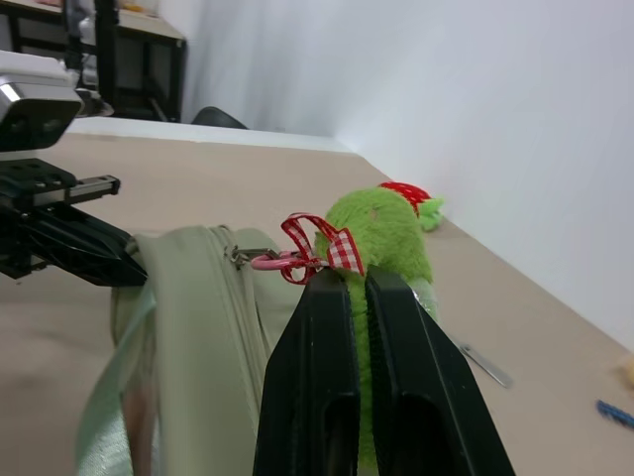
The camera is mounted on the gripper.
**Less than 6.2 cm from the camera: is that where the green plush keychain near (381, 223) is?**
nope

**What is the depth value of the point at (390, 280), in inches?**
Looks like 3.2 in.

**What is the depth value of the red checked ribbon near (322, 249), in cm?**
The red checked ribbon near (322, 249) sits about 9.8 cm away.

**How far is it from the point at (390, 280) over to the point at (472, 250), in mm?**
I get 607 mm.

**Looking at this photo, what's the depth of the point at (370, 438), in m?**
It's 0.076 m away.

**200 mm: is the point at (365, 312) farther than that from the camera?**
nope

